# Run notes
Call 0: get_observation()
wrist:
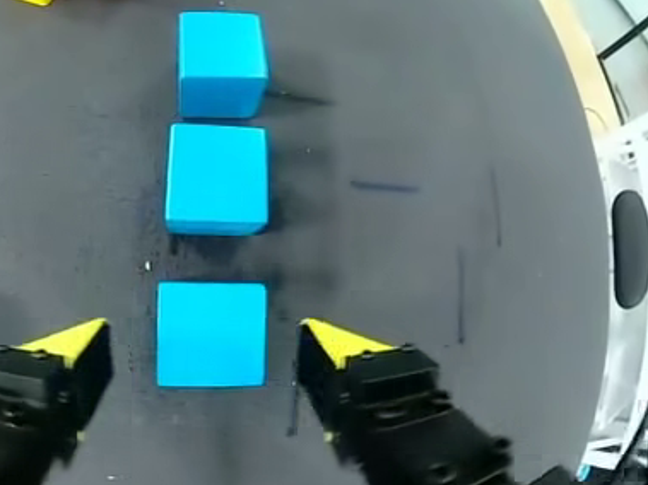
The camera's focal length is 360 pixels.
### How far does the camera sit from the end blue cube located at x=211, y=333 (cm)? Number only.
9.3

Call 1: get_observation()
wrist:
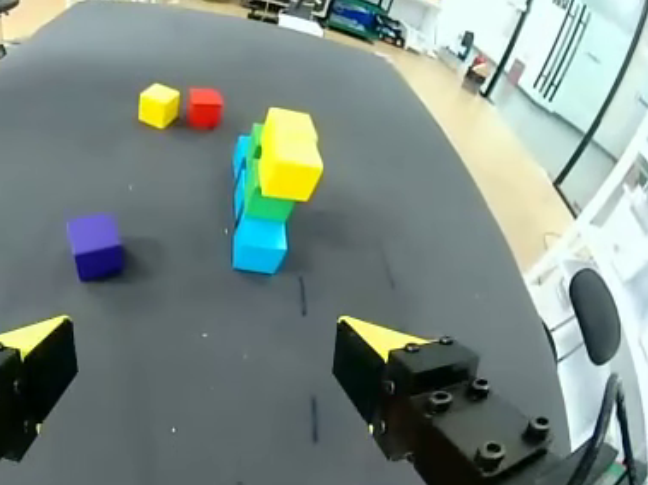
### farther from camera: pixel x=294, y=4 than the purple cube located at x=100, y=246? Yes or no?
yes

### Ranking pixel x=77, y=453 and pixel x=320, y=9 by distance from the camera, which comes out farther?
pixel x=320, y=9

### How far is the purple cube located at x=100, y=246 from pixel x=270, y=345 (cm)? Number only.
12.2

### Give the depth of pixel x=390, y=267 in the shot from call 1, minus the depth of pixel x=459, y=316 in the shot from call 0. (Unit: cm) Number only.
14.7

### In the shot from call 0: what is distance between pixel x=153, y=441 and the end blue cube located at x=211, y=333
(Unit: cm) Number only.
6.0

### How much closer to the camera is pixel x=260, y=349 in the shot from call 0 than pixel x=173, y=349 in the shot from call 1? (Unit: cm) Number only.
9.5

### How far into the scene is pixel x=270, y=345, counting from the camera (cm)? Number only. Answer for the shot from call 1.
22.3

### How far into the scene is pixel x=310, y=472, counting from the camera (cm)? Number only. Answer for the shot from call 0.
13.0

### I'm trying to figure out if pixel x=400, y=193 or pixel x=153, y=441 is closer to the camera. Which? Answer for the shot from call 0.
pixel x=153, y=441

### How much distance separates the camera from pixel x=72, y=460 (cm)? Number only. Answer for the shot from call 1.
12.8

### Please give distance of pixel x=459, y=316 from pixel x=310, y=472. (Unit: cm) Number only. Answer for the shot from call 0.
9.5

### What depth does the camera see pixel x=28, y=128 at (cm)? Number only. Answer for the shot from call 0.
10.0

